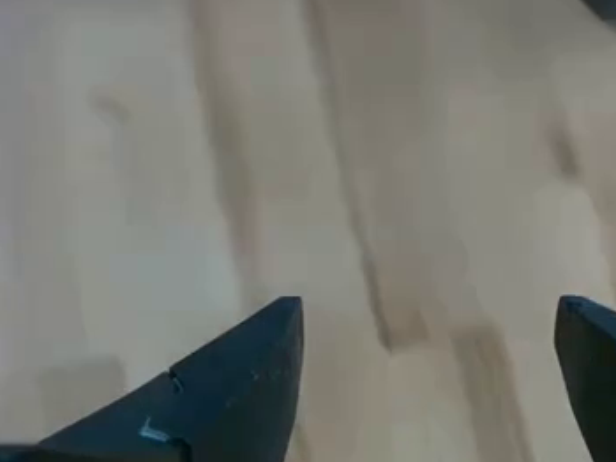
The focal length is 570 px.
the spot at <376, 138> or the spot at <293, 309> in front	The spot at <293, 309>
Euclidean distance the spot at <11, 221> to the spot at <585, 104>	20.9 cm
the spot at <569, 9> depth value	20.9 cm
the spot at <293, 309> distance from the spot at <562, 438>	14.0 cm
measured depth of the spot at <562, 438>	19.0 cm
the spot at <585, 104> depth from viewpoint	20.4 cm
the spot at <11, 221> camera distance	21.0 cm
